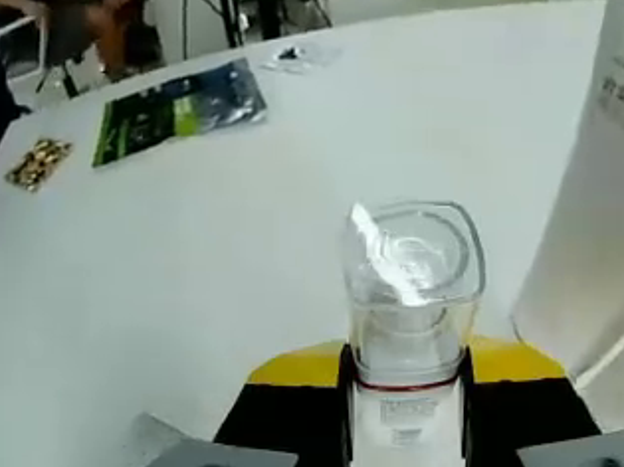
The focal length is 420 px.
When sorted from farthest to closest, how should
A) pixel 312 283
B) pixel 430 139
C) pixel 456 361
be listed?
pixel 430 139
pixel 312 283
pixel 456 361

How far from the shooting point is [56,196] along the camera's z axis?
0.984 feet

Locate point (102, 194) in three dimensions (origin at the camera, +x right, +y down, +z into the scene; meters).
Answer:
(-0.163, -0.022, 0.294)

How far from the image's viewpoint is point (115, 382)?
0.643 ft

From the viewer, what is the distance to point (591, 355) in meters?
0.11

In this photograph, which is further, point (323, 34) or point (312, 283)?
point (323, 34)

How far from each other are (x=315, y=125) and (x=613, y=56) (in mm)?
256

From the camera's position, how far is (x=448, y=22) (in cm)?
42.4

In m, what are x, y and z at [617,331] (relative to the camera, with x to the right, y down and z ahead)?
(0.082, 0.032, 0.093)

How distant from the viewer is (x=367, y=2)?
1776mm

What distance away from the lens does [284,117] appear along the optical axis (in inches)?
12.89

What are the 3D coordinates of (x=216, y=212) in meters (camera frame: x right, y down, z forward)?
(-0.062, -0.012, 0.266)

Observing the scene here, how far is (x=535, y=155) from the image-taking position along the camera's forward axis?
26.2 centimetres

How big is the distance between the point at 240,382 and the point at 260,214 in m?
0.11

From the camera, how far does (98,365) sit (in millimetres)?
203

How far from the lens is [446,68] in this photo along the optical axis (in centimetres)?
35.4

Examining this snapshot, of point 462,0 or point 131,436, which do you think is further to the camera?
point 462,0

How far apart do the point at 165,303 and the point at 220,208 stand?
7.5cm

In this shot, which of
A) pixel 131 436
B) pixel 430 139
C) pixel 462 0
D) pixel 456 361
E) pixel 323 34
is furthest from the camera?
pixel 462 0

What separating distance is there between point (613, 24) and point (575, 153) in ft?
0.12

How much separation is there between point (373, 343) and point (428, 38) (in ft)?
1.31

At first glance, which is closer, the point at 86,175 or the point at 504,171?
the point at 504,171

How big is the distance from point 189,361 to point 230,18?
5.008 feet
